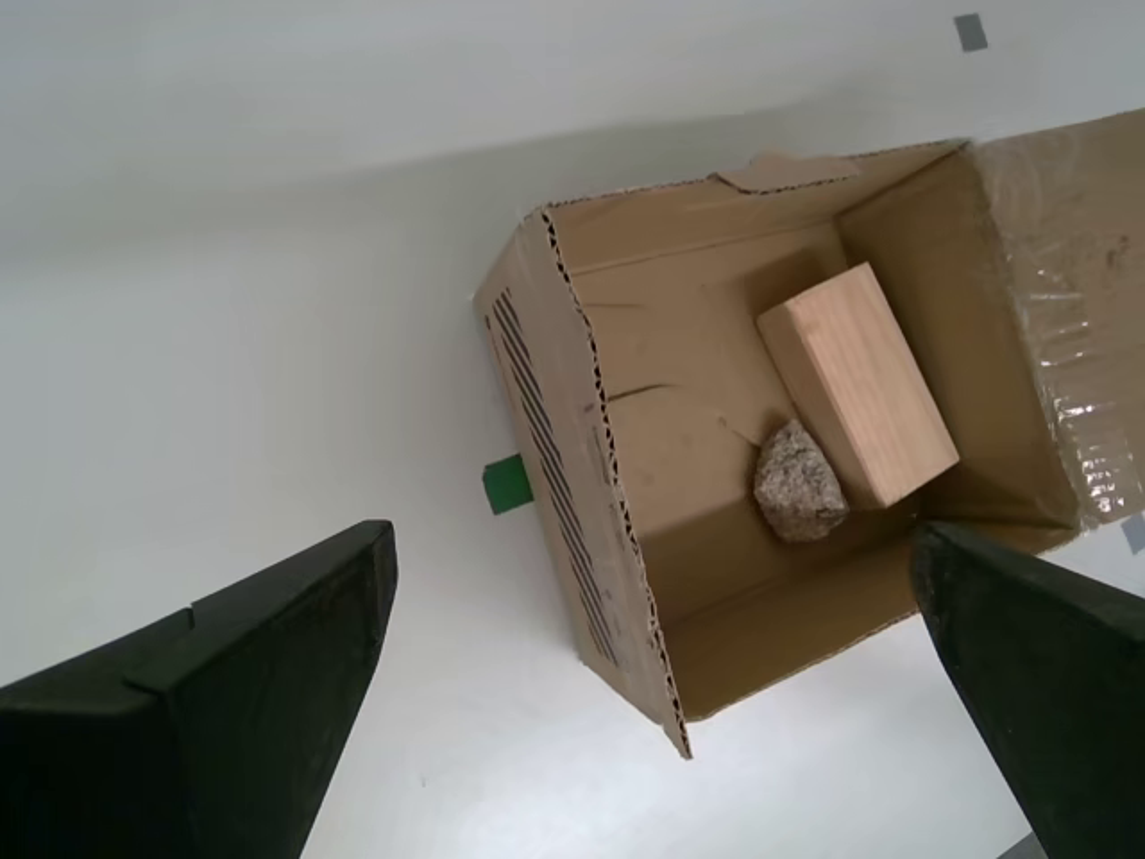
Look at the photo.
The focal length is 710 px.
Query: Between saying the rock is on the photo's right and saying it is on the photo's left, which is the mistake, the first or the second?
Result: the second
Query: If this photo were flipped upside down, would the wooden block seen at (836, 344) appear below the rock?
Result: yes
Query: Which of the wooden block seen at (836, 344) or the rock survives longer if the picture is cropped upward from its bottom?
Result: the wooden block
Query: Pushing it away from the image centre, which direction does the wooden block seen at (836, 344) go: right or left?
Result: right
